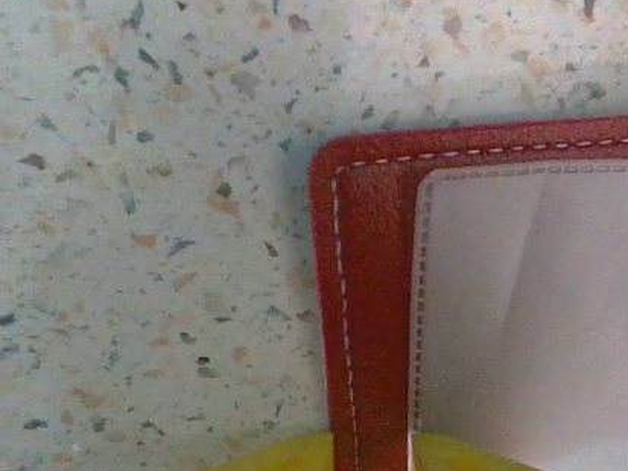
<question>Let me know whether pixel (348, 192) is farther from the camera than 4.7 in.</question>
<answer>No.</answer>
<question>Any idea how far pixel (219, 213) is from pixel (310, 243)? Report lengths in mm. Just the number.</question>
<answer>13</answer>
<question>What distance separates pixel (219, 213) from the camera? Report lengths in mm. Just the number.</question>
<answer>81</answer>
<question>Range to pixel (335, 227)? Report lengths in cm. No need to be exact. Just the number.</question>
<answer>8</answer>
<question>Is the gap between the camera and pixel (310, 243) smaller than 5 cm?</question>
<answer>No.</answer>
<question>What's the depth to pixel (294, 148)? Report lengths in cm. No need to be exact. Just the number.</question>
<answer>8</answer>
